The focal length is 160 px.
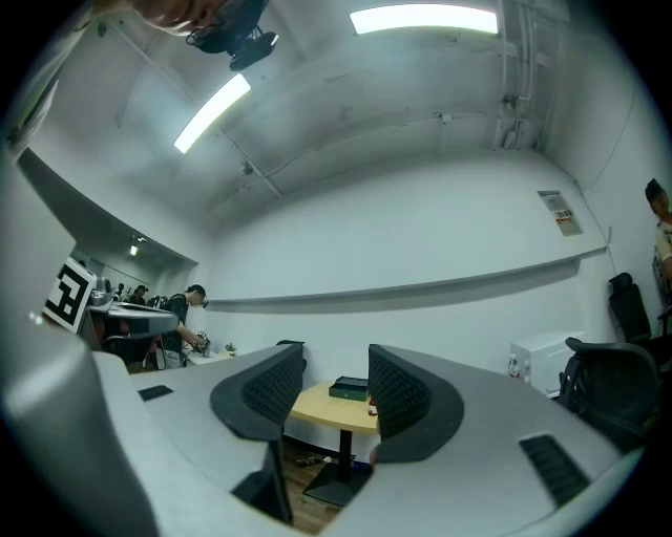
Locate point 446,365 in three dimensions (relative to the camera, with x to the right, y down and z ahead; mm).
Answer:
(58, 52, 65)

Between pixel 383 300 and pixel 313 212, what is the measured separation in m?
1.319

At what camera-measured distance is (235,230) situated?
2.610 metres

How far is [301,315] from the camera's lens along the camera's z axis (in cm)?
155.2

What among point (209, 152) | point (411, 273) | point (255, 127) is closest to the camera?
point (411, 273)

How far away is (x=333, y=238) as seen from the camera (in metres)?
1.584

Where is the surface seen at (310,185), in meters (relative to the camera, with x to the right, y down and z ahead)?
(-0.372, -1.225, 2.213)

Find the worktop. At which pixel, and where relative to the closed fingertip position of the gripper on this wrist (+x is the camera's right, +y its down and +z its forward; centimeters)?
(316, 407), offset (-9.3, 71.4, 58.5)

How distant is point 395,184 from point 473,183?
83.9cm

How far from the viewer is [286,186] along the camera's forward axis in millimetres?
2258

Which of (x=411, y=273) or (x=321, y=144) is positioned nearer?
(x=411, y=273)

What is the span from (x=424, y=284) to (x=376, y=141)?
1735 mm

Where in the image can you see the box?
(350, 389)

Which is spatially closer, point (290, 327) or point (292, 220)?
point (290, 327)

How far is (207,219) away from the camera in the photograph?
2786 mm

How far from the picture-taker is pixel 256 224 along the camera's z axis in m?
2.340

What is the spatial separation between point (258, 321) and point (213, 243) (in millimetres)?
2282

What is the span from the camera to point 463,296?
1.049 m

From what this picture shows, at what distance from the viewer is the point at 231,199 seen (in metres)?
2.443
